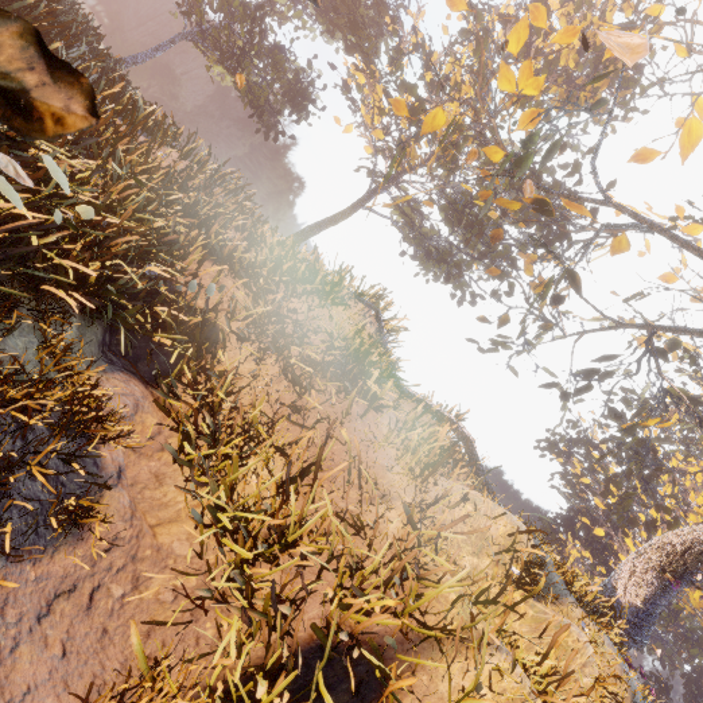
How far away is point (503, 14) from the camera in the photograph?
91.3ft

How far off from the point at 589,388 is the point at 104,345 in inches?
658

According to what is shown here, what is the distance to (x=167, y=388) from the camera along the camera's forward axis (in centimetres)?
821

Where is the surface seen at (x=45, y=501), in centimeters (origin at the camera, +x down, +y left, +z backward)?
(159, 326, -501)

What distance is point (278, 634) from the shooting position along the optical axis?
521 centimetres

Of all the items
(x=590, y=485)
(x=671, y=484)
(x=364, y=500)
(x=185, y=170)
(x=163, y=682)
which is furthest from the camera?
(x=590, y=485)

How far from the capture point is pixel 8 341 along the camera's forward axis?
18.2ft

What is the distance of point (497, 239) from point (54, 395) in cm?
1448

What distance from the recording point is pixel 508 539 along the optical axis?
9.32 m

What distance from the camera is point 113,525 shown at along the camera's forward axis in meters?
5.58

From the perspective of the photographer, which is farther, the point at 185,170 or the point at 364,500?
the point at 185,170

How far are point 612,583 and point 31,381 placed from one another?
17.2 m

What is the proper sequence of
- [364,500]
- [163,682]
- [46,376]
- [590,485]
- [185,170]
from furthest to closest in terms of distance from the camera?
[590,485], [185,170], [364,500], [46,376], [163,682]

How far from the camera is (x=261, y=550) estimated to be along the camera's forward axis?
5.88m

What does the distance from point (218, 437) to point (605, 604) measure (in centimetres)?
1359

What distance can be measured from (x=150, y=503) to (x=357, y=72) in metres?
26.1

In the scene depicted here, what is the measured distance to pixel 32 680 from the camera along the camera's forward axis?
13.9 feet

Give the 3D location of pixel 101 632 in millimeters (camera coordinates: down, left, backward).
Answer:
(2993, 2659, -5084)

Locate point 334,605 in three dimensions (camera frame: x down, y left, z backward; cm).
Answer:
(305, 18, -548)

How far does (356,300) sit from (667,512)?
94.7 ft

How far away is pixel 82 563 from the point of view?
494 cm

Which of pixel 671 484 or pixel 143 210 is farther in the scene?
pixel 671 484

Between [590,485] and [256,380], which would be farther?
[590,485]
